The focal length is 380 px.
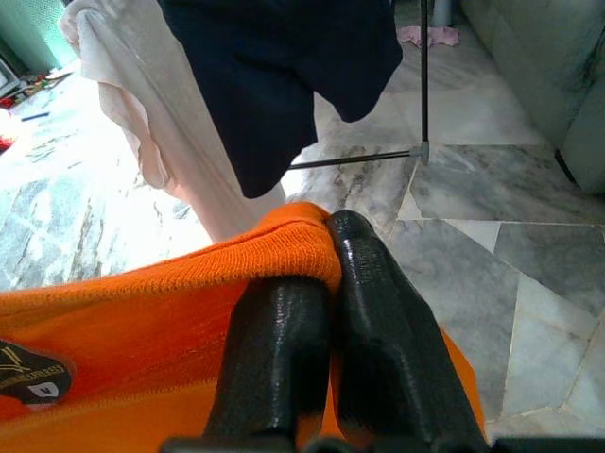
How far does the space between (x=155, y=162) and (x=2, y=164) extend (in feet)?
4.801

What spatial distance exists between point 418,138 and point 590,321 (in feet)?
2.173

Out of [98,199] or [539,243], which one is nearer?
[539,243]

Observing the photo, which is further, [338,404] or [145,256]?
[145,256]

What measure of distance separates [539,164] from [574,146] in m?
0.128

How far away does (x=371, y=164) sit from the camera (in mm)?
1151

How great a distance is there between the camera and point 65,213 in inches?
49.84

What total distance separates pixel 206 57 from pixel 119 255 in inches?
32.77

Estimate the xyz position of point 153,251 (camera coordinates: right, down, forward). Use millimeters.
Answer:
(-425, 82, 1085)

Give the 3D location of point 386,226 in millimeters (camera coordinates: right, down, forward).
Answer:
(213, 12, 993)

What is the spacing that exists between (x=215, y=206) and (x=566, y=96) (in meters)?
0.851

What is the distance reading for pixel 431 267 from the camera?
89.9 cm

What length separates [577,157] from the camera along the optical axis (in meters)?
0.907

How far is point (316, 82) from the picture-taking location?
0.553 m

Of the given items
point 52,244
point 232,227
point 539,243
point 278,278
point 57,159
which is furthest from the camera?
point 57,159

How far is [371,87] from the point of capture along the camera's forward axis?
0.614 m

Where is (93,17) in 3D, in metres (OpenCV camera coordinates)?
(-0.214, -0.209, 0.388)

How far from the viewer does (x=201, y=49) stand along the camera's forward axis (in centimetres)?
42.9

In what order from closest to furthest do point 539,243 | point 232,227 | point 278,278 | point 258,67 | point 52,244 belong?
point 278,278, point 258,67, point 232,227, point 539,243, point 52,244

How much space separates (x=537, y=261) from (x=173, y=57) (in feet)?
2.783

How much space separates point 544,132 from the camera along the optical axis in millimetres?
1026

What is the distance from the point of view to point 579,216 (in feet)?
3.008

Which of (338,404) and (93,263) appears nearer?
(338,404)
